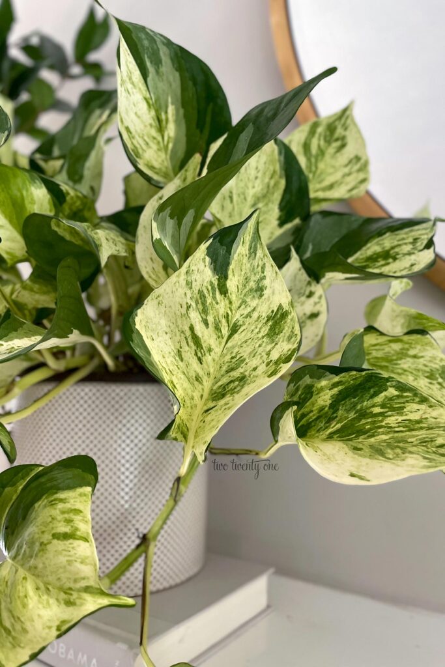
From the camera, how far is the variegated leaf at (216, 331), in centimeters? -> 35cm
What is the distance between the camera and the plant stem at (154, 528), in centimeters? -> 44cm
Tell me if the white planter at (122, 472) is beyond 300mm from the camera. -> yep
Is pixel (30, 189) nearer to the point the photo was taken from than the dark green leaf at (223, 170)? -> nope
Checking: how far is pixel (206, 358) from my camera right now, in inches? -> 14in
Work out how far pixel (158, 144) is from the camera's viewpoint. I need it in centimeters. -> 46cm
